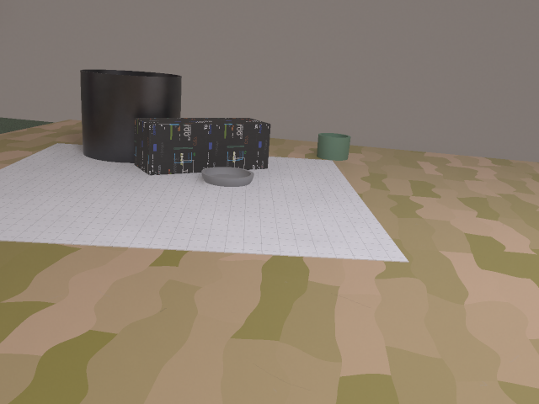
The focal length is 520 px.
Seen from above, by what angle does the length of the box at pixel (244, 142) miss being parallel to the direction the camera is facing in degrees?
58°
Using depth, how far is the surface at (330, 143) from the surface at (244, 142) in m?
0.183 metres
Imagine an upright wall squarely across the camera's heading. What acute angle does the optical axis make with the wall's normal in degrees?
16°
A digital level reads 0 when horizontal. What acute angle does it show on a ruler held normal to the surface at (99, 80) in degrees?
0°
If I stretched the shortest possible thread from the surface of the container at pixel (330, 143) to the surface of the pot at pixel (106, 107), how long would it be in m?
0.226 metres
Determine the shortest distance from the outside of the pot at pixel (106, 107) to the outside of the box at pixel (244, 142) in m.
0.011 metres
